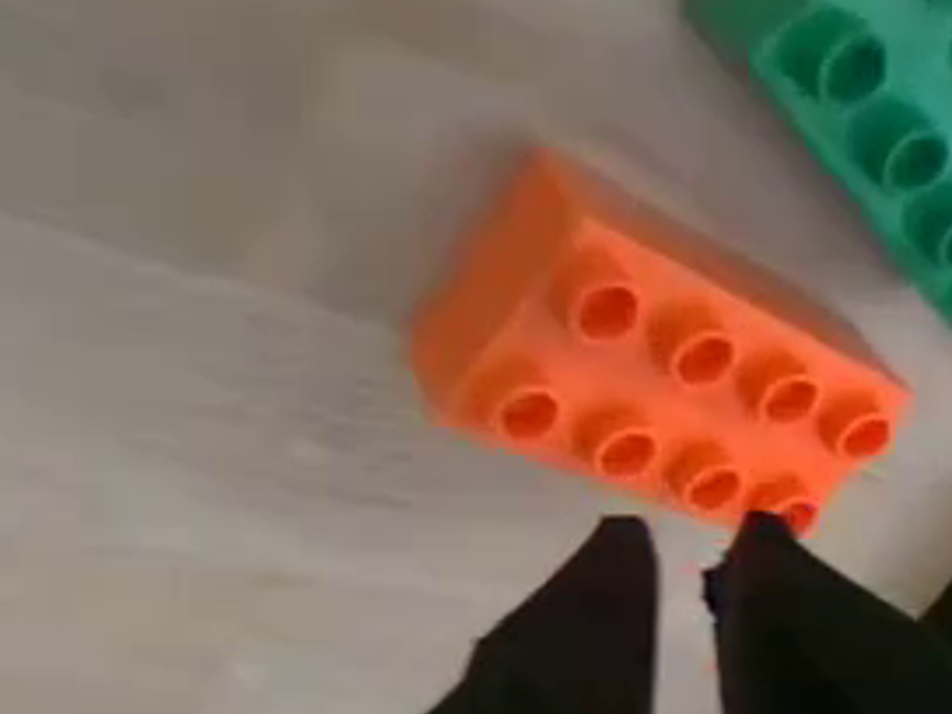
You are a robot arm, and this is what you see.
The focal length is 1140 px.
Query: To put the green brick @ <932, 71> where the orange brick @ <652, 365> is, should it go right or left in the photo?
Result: Left
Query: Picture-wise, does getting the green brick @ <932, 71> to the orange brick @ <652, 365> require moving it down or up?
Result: Down
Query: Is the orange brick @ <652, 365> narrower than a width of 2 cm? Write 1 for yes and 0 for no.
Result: 0
